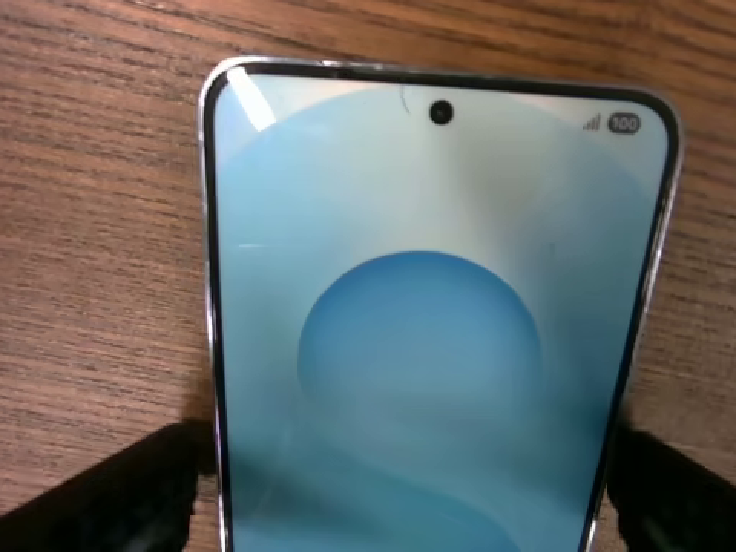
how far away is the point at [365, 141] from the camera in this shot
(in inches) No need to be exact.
Depth: 3 in.

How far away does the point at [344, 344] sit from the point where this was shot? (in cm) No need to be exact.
About 9 cm from the camera.

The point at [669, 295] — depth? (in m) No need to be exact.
Depth: 0.08 m.

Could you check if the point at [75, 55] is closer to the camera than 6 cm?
no

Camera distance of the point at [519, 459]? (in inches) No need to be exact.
It's about 4 in away.

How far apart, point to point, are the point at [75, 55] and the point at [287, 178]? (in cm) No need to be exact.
Straight line: 4 cm.

